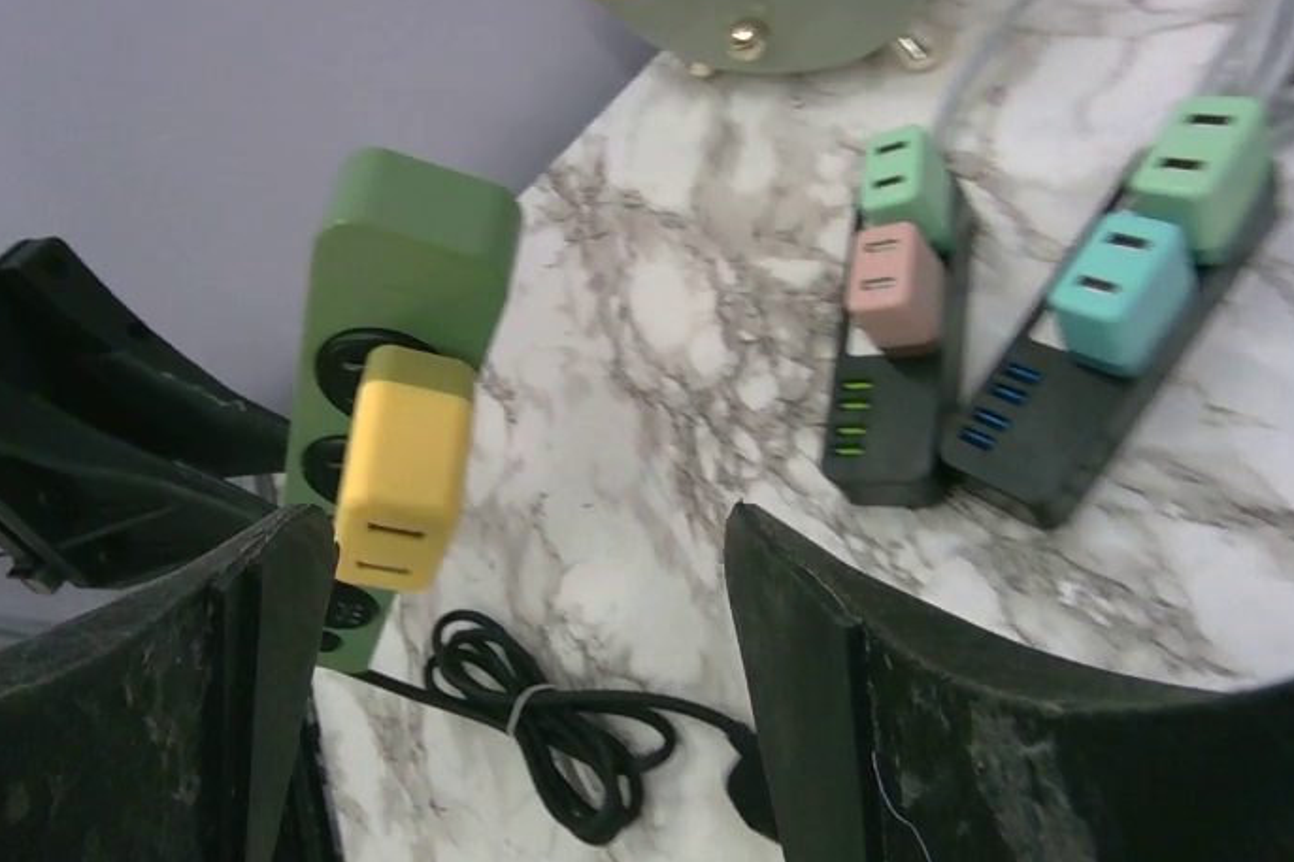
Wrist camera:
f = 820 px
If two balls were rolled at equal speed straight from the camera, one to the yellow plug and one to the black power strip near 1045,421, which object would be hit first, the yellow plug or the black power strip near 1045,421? the yellow plug
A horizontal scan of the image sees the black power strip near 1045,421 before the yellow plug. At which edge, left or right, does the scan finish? left
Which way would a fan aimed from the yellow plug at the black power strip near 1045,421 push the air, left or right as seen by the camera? right
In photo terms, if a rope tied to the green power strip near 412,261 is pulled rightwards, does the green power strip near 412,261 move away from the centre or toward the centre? toward the centre
